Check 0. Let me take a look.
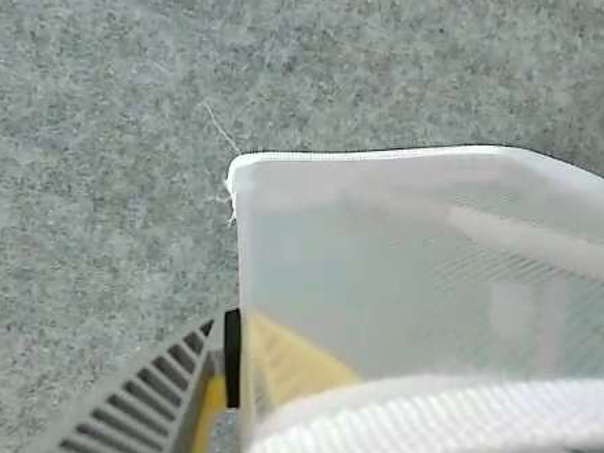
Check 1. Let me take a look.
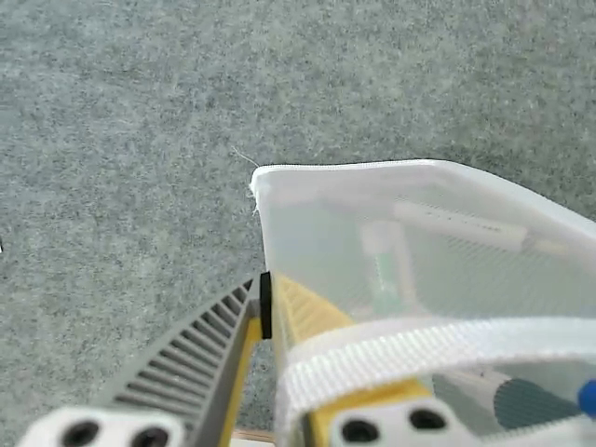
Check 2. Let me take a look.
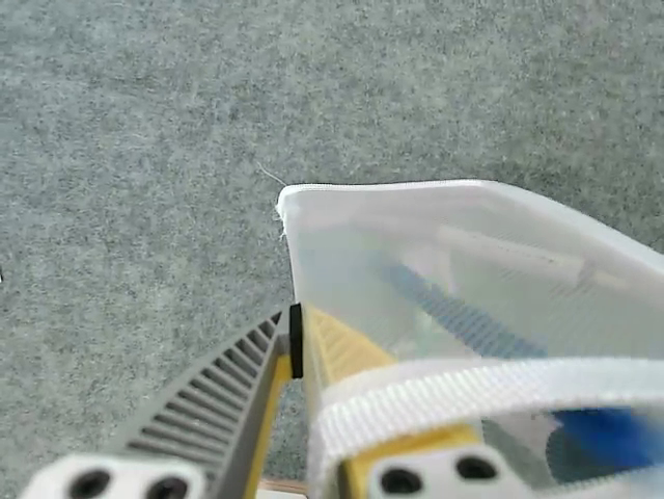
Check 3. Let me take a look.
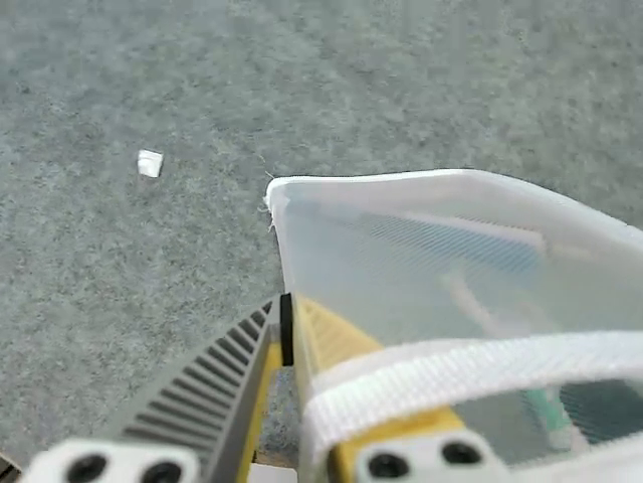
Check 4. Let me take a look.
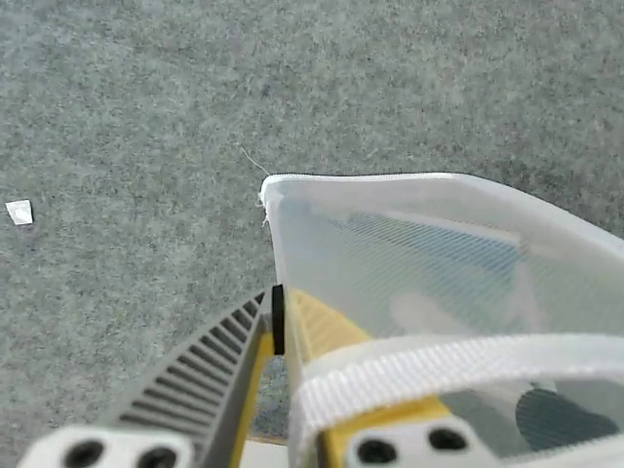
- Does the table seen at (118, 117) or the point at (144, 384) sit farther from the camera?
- the table seen at (118, 117)
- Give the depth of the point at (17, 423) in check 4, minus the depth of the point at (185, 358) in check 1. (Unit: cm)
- 17.1 cm
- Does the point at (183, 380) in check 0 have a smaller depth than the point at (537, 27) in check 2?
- yes
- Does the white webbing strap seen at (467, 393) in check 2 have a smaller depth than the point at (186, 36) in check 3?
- yes
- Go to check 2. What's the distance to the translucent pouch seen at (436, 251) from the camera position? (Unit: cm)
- 25.2 cm
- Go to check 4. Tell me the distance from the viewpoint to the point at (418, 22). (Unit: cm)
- 28.9 cm
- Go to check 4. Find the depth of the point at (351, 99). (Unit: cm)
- 28.4 cm
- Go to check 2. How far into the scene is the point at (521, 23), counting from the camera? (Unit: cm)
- 29.4 cm
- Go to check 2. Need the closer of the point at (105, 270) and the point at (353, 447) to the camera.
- the point at (353, 447)
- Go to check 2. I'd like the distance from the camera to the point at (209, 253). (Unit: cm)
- 27.6 cm
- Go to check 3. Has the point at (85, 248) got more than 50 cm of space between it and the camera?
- no
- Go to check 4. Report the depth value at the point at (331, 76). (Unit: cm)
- 28.4 cm
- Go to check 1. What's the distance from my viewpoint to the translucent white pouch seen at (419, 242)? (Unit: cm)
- 24.7 cm
